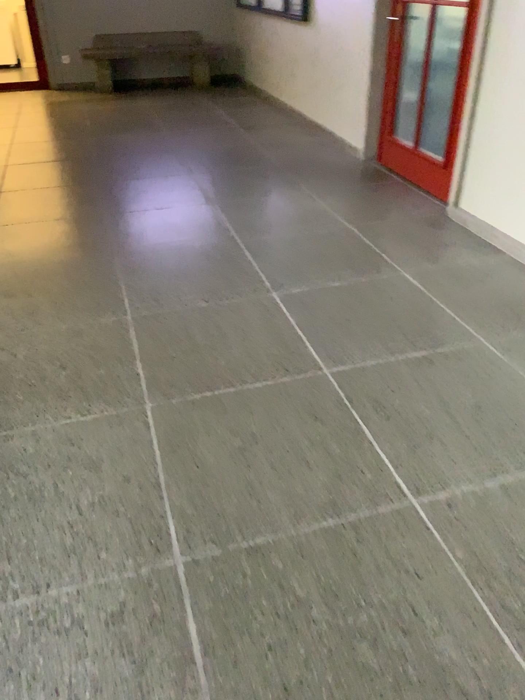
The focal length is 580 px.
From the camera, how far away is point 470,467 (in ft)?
5.91

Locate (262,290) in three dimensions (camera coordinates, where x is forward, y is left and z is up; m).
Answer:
(2.81, -0.01, 0.25)

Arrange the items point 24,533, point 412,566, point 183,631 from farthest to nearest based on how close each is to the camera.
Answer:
point 24,533 > point 412,566 > point 183,631

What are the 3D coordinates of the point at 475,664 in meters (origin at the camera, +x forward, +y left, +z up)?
(1.29, -0.47, -0.71)

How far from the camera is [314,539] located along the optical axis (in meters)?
1.58

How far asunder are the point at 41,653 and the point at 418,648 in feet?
2.82

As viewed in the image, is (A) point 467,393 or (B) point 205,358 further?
(B) point 205,358

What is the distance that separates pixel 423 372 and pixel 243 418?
0.73 metres

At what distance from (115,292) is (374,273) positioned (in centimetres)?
130

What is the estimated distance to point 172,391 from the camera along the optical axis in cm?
215

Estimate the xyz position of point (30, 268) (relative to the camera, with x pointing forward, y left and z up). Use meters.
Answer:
(3.07, 1.22, 0.39)

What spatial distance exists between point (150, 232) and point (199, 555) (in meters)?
2.32

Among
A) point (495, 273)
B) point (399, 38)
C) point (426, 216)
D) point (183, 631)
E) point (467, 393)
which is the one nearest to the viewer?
point (183, 631)

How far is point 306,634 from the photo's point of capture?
136 centimetres

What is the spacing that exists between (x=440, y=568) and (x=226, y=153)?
4124 millimetres

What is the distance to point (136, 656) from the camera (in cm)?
132

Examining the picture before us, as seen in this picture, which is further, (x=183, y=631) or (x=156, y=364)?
(x=156, y=364)

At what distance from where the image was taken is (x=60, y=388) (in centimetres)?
217

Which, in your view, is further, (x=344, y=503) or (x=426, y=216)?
(x=426, y=216)

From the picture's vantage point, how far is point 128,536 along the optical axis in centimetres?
160

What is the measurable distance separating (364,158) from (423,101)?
2.85ft

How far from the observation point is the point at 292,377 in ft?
7.27

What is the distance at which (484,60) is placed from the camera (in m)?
3.11
